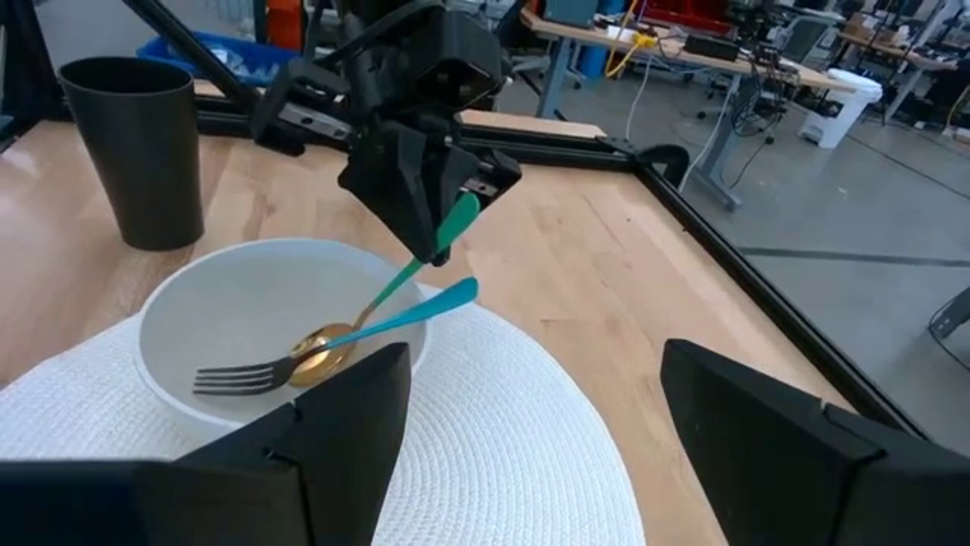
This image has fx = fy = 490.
Q: If a detector's box for the teal handle located at <459, 293> landed squarely on the fork located at <237, 379>, is the box displaced to the left or right of where it belongs?
A: left
Q: A pointer held at the teal handle located at <459, 293> should indicate the cup located at <149, 207>. Which way in the image does it aim horizontally, right or left?
A: left
Q: If you reflected this image in a mirror held along its side edge, would the reflection show the green-handled spoon located at <322, 364> to the right or left of the cup located at <149, 207>?
A: left
Q: To tow the green-handled spoon located at <322, 364> further from the centre of the photo, which side of it should the rope be tied to, left or right?
A: left
